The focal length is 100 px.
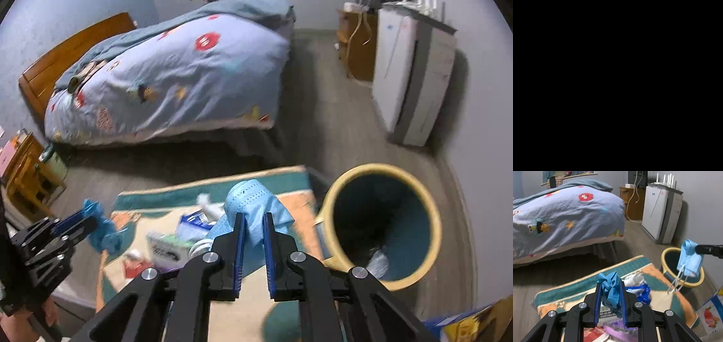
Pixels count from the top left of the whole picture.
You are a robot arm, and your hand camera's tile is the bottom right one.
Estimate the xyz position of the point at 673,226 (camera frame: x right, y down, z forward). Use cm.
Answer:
(57.9, -31.0, 92.9)

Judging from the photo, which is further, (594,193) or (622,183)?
(622,183)

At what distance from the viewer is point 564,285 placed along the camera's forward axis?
34.0 cm

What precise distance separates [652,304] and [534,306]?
48.3cm

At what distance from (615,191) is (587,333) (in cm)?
316.7

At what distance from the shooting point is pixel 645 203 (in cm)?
105.9

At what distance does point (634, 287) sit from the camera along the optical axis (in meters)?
0.32

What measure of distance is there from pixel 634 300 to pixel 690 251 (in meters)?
0.18

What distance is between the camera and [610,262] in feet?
2.42

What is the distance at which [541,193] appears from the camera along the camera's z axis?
0.54 metres

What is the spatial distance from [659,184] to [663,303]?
990mm

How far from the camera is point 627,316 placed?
2.52 inches

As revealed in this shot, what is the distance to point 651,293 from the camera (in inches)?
13.63

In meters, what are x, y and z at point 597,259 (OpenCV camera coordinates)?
(-0.159, 0.025, 0.800)

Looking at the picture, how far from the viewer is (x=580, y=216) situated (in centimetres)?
44.6

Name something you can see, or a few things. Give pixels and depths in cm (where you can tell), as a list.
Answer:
- patterned cushion table (571, 293): 32.2 cm
- mask (689, 259): 18.1 cm
- crumpled blue glove (611, 290): 10.7 cm
- white air purifier (661, 213): 83.2 cm
- yellow-rimmed trash bin (666, 257)
- printed carton (719, 310)

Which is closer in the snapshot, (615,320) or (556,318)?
(556,318)

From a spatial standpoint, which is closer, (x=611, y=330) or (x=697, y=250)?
(x=697, y=250)
